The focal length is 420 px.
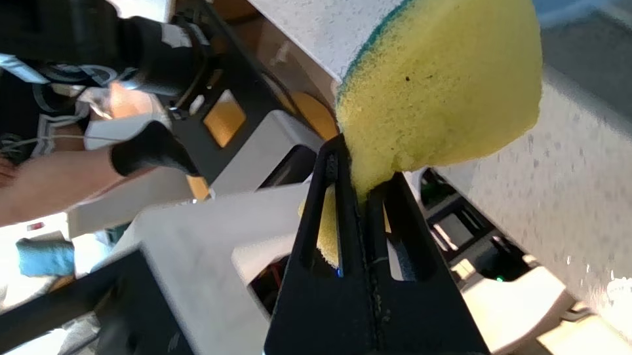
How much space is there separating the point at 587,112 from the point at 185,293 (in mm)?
246

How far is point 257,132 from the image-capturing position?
0.486m

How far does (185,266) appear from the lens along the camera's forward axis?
242 millimetres

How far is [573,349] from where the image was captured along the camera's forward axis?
3.925ft

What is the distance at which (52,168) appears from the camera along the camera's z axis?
3.106 feet

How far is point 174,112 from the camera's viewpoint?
539 mm

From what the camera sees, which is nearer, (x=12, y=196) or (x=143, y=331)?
(x=143, y=331)

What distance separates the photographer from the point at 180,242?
0.822 feet

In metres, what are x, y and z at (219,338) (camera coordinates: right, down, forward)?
(-0.051, 0.085, 0.224)

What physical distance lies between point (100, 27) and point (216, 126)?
166 millimetres

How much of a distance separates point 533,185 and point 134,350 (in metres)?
0.252

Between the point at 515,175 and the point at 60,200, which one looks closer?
the point at 515,175

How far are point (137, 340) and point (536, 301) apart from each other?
1021 mm

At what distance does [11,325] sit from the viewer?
20.3cm

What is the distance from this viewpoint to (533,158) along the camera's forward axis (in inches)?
10.56

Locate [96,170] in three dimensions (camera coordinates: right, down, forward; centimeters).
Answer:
(-48.5, -1.6, 93.4)

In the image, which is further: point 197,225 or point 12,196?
point 12,196

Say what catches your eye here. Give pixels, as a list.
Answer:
- yellow sponge [444, 76]
